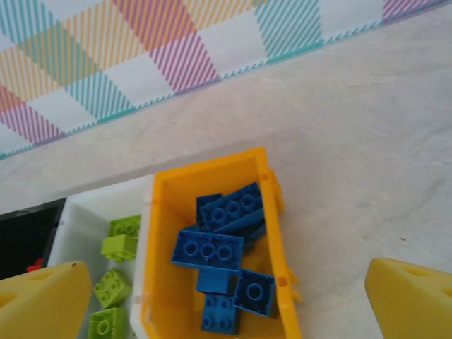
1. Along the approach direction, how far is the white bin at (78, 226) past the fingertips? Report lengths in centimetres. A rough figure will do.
Approx. 19 centimeters.
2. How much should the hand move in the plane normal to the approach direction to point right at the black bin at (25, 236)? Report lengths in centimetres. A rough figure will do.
Shift 27 centimeters to the left and 17 centimeters down.
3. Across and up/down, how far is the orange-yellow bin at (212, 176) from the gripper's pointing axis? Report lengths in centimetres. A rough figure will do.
Left by 1 centimeter, down by 6 centimeters.
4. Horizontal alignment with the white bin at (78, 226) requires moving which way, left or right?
Left.
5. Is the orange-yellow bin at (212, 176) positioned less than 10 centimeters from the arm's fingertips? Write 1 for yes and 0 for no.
0
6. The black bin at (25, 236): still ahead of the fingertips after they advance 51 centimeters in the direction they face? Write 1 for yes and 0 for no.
0
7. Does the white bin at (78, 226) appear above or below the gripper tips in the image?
The white bin at (78, 226) appears above the gripper tips in the image.
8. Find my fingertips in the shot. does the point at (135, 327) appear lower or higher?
The point at (135, 327) is lower in the shot.
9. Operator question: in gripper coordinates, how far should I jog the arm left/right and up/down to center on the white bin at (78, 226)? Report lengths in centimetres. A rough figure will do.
In the tool frame, pointing the fingers straight at the white bin at (78, 226) calls for a shift of 17 centimeters to the left and 13 centimeters down.
